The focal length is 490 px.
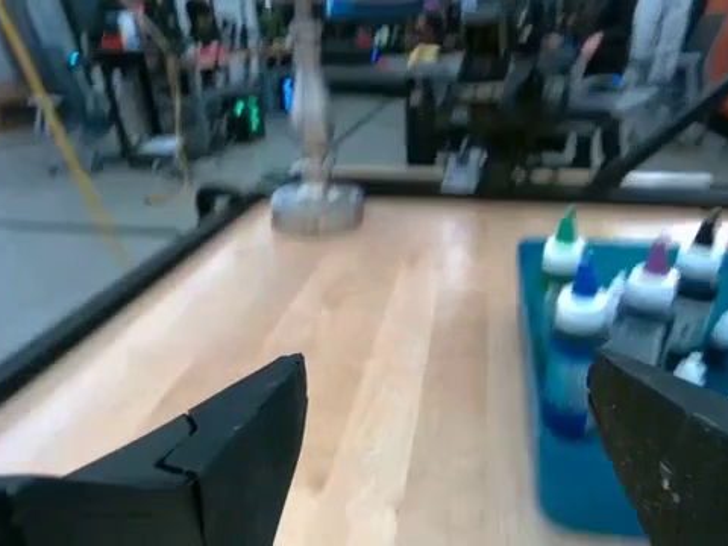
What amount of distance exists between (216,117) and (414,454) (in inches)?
169.46

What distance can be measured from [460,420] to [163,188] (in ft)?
11.698

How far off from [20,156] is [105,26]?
1731 millimetres

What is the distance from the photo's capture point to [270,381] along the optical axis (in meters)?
0.090

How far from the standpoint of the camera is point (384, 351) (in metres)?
0.401

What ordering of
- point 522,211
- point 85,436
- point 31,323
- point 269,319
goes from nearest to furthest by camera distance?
1. point 85,436
2. point 269,319
3. point 522,211
4. point 31,323

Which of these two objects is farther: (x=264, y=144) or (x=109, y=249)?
(x=264, y=144)

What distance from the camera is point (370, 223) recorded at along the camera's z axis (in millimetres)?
650

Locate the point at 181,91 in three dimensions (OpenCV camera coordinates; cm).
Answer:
(-134.3, -134.0, 373.1)

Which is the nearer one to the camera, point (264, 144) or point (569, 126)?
point (569, 126)

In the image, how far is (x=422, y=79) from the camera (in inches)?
21.49

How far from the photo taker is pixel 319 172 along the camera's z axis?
639 millimetres

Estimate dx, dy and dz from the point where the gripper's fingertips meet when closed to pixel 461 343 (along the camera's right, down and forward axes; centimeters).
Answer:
(6.4, 3.8, 29.5)

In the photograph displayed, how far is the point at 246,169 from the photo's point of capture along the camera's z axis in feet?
11.986

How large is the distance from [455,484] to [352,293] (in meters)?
0.242

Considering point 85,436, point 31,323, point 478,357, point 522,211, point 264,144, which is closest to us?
point 85,436

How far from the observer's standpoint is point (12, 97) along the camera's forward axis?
4927 millimetres

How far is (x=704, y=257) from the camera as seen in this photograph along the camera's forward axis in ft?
1.020

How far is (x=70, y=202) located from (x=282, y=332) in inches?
137.55

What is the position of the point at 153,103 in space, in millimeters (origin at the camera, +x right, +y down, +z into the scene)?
(-1541, -1247, 3733)

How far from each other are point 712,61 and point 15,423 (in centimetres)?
451.4

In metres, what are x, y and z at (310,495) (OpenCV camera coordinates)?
(-0.030, 0.127, 0.282)

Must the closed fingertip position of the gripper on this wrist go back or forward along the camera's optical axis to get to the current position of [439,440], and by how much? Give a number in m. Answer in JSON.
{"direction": "forward", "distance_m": 0.203}

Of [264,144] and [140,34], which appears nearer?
[140,34]

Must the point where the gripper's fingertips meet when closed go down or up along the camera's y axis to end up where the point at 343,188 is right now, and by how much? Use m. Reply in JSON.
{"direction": "up", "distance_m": 0.135}

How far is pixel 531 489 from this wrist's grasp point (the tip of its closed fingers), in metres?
0.211

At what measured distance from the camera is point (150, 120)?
375.0 centimetres
